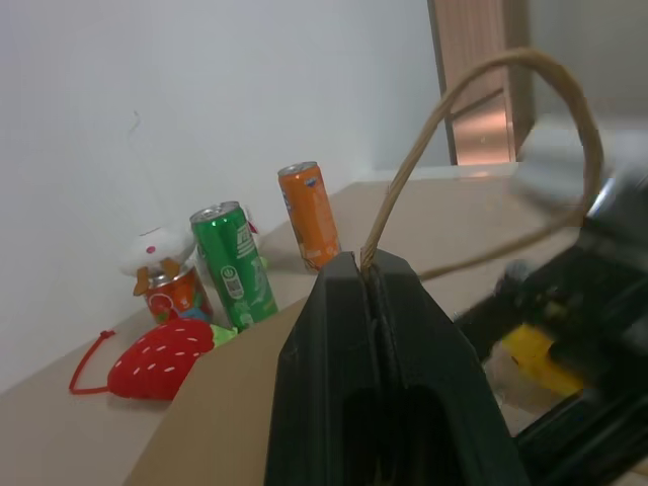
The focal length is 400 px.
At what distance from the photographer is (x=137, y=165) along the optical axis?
57.5 centimetres

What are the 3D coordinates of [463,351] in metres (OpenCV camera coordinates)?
(0.022, 0.017, 0.063)

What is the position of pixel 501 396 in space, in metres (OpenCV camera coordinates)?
(0.115, 0.099, 0.258)

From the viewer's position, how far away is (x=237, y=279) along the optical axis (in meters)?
0.421

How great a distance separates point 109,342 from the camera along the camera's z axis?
0.520m

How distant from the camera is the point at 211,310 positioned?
0.472 metres

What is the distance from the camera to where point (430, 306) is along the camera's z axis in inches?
2.79

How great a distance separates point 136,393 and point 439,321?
1.260 feet

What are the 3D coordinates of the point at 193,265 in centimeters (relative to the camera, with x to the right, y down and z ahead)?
(-14.9, 2.5, 45.8)

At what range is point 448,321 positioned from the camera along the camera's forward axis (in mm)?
68

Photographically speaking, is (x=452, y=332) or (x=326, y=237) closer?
(x=452, y=332)

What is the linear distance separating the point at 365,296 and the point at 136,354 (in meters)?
0.375

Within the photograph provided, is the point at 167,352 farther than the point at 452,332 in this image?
Yes

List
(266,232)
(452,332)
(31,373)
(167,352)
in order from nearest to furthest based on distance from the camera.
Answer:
(452,332)
(167,352)
(31,373)
(266,232)

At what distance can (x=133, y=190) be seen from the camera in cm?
57.2

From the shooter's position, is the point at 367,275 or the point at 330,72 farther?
the point at 330,72

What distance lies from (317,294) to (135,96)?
60.7 centimetres

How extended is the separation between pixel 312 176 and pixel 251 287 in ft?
0.565

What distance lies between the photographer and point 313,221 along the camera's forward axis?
20.49 inches

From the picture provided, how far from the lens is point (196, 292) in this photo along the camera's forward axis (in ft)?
1.497

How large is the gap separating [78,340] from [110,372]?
18.0 cm

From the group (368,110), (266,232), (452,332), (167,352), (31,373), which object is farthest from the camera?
(368,110)
